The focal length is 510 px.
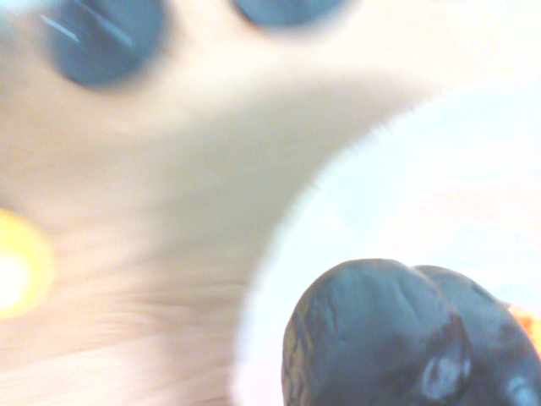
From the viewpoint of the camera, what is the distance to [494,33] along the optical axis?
32.9 centimetres

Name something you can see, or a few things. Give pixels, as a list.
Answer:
- plum (379, 339)

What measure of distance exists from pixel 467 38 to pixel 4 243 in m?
0.323

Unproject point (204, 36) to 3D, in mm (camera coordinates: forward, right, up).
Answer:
(355, -46, 111)

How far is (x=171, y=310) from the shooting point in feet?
1.127

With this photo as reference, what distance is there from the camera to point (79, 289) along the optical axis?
0.354m

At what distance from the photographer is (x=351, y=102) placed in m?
0.340

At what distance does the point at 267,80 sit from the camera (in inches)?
13.68

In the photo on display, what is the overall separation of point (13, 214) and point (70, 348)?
0.101 meters

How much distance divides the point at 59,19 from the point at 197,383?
10.57 inches

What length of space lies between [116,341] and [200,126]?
15.6cm

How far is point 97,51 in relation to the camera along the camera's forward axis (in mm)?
361

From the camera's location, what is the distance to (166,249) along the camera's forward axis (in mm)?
347

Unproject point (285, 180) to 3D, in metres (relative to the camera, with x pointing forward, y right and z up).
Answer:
(0.339, 0.009, 0.012)

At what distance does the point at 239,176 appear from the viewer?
0.343 meters
